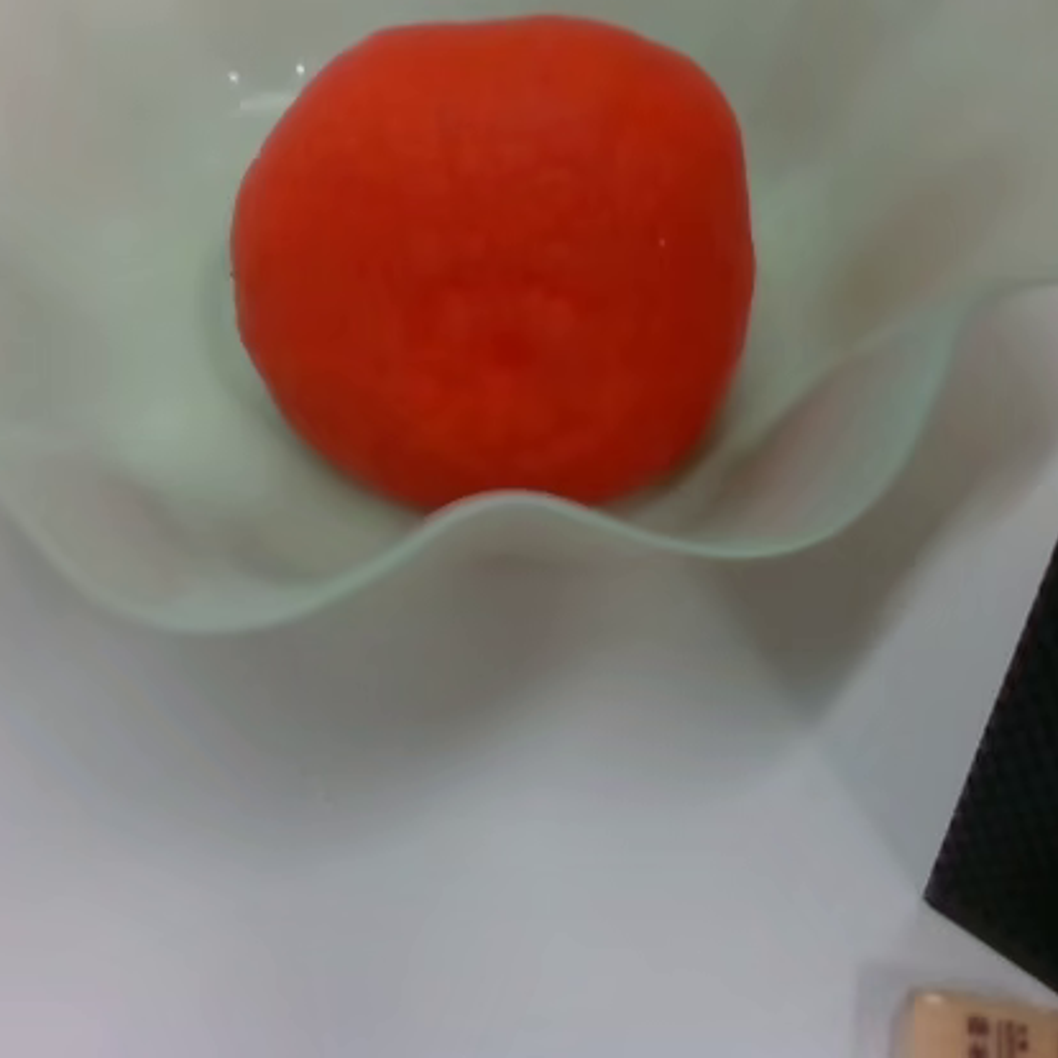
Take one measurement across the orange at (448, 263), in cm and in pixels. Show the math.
True span ≈ 8.0 cm
Edge pixels: (236, 271), (752, 254)
Apparent span = sqrt((752 - 236)^2 + (271 - 254)^2) = 516 px
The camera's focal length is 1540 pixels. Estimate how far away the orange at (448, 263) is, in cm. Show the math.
Depth = focal length * true span / apparent span = 1540 * 8.0 / 516 = 23.9 cm
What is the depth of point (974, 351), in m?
0.285
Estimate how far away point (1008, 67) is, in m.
0.264
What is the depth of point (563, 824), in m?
0.221
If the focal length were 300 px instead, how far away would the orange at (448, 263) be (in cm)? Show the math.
Depth = focal length * true span / apparent span = 300 * 8.0 / 516 = 4.7 cm
